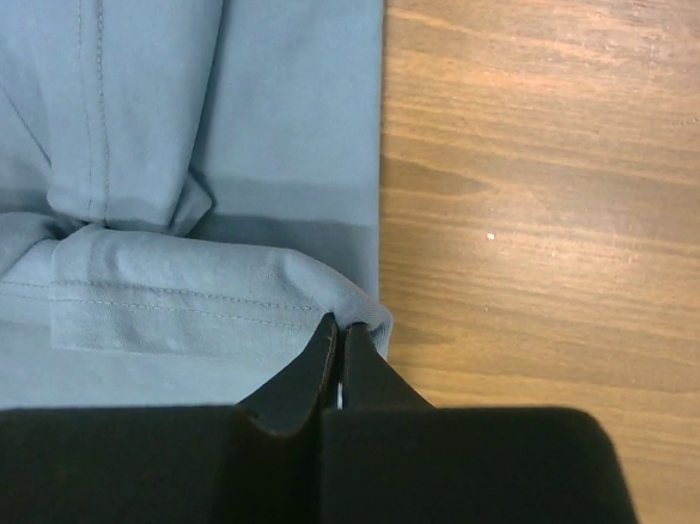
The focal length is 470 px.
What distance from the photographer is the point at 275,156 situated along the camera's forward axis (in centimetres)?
18.2

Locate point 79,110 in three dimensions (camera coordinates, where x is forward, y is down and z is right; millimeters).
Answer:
(168, -54, -96)

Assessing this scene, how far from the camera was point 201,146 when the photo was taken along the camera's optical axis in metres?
0.18

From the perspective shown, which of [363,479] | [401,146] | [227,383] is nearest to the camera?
[363,479]

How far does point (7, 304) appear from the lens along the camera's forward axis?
190 millimetres

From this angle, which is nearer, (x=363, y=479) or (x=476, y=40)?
(x=363, y=479)

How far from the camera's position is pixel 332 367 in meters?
0.10

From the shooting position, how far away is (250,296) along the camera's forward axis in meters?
0.16

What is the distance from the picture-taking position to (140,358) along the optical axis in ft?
0.69

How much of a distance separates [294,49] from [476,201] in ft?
0.29

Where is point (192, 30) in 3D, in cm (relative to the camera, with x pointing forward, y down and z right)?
(15.5, -7.6, -5.2)

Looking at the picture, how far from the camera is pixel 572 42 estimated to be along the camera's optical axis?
5.99 inches

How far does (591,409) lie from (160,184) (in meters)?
0.21

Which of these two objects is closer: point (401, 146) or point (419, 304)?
point (401, 146)

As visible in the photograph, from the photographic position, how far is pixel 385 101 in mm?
170

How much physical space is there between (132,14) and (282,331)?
0.378 ft

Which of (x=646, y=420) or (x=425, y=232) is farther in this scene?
(x=646, y=420)

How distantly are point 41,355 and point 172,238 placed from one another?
10.7 cm

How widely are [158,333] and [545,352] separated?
0.532 ft

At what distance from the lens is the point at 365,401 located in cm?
8.2

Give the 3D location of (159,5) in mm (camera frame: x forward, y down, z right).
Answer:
(151, -82, -61)

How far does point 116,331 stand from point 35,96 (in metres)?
0.09

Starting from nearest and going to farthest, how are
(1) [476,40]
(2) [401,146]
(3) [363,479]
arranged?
1. (3) [363,479]
2. (1) [476,40]
3. (2) [401,146]
